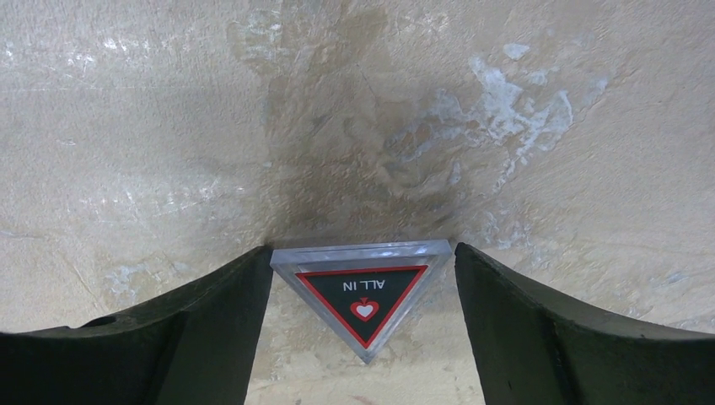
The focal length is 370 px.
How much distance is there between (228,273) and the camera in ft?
0.35

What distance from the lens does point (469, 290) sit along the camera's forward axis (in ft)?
0.42

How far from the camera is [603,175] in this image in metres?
0.14

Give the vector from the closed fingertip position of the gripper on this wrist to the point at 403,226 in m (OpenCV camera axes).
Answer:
(0.018, -0.018, 0.000)

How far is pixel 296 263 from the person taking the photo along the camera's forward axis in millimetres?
145

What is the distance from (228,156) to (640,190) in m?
0.16

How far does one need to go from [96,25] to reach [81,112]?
29 millimetres

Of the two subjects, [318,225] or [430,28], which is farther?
[318,225]

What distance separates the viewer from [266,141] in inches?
5.06

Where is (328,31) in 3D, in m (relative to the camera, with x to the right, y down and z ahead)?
(-0.011, -0.054, 0.113)

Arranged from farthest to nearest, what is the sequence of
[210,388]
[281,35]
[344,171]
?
1. [344,171]
2. [281,35]
3. [210,388]

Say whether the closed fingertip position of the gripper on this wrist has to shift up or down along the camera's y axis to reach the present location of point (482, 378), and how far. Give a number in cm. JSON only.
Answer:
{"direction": "down", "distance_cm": 2.8}

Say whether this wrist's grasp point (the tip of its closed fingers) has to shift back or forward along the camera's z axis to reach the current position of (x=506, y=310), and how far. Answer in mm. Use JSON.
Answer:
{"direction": "back", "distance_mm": 53}

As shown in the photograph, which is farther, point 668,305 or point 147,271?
point 668,305

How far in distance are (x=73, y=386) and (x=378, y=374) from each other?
6.33 inches

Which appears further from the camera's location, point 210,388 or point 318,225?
point 318,225

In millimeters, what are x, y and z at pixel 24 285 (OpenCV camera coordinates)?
(-143, 33, 153)

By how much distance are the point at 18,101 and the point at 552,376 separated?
17.1 cm

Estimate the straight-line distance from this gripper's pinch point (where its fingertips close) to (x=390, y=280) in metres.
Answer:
0.01

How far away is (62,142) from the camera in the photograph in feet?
0.41

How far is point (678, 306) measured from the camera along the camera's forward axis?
17.9 centimetres

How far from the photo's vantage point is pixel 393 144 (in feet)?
0.43

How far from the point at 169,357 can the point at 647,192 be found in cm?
17.4

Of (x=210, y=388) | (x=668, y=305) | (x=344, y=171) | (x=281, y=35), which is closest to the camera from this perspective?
(x=210, y=388)

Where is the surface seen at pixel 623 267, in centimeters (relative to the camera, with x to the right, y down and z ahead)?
(11.8, 2.7, 16.5)

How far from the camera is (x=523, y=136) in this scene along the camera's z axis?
13.3 cm

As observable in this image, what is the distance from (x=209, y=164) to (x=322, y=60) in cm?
5.5
